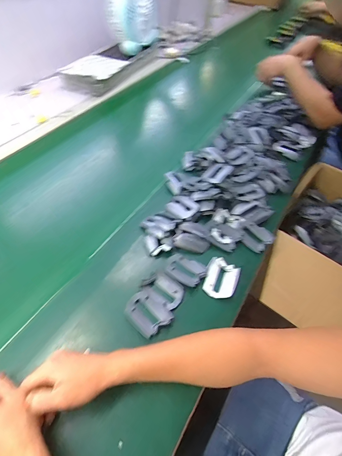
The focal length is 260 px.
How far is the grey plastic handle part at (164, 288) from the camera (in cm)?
50.6
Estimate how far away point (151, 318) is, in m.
0.47
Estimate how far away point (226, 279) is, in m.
0.53
